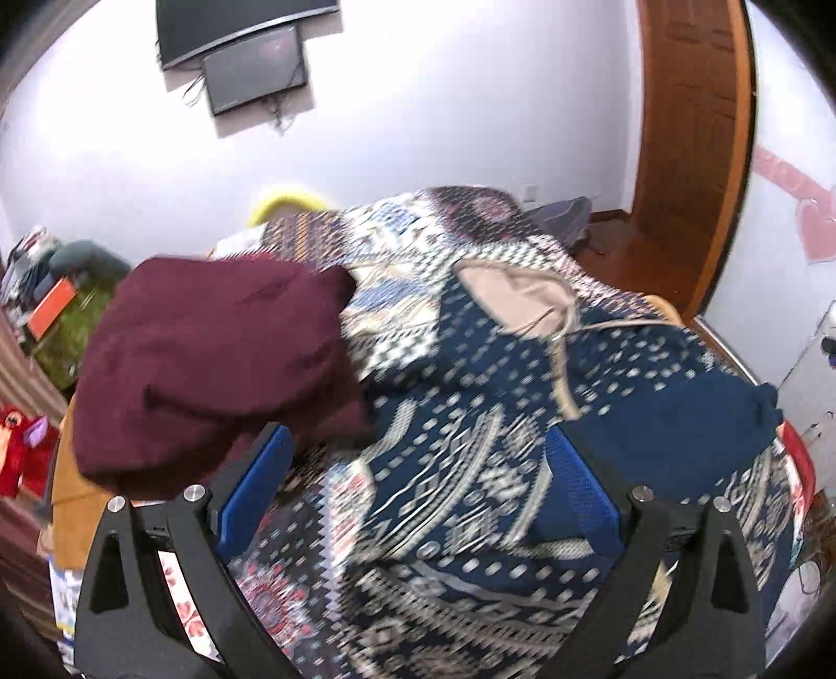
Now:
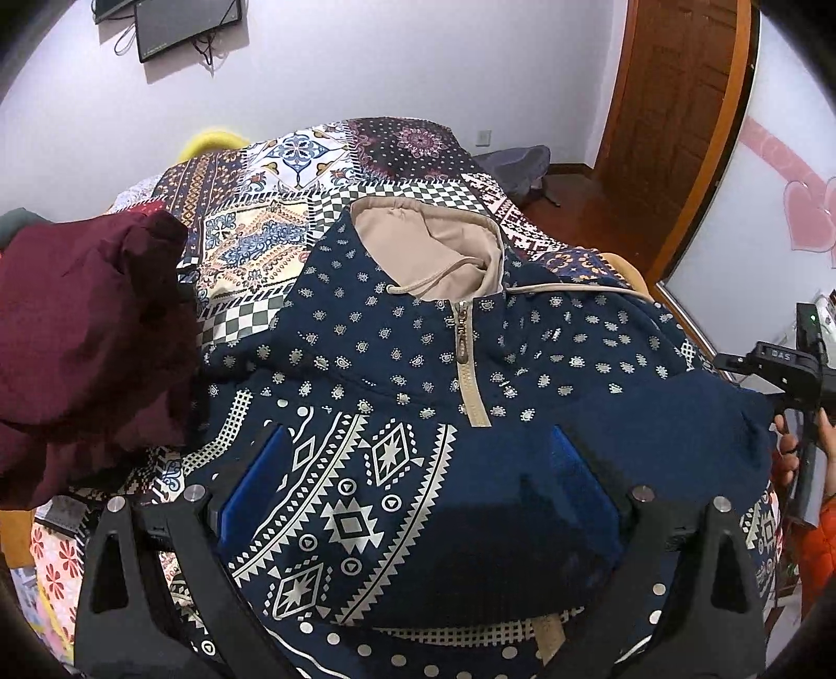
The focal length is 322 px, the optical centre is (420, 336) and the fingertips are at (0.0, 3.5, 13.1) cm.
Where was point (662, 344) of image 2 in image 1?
[689, 356]
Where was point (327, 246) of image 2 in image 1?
[450, 299]
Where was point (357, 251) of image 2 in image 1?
[472, 303]
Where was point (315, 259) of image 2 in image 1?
[445, 308]
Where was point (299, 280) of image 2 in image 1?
[440, 323]
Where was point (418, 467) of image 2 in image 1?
[539, 445]
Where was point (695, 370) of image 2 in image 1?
[713, 370]
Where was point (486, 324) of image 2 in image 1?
[572, 352]
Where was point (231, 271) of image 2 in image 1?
[370, 316]
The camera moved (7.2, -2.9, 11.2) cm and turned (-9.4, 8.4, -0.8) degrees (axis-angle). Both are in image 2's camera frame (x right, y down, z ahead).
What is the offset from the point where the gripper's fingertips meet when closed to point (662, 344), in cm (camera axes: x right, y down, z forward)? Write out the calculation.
Match in image 1: (689, 356)
Lens distortion: too large to triangulate
Depth ≈ 20.8 cm
Right of the camera ≈ 19.8 cm
Down from the camera ≈ 0.7 cm
From the fingertips = (right, down, depth) - fingertips = (19.8, 0.7, 20.8) - (0.0, 3.5, 13.1) = (19.8, -2.8, 7.7) cm
Between the fingers? no
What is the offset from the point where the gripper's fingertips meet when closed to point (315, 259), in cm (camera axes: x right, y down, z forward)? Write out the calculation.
Match in image 1: (445, 308)
Lens distortion: too large to triangulate
Depth ≈ 28.4 cm
Right of the camera ≈ -9.8 cm
Down from the camera ≈ -7.2 cm
From the fingertips = (right, down, depth) - fingertips = (-9.8, -7.2, 28.4) - (0.0, 3.5, 13.1) = (-9.8, -10.7, 15.3) cm
Between the fingers? no
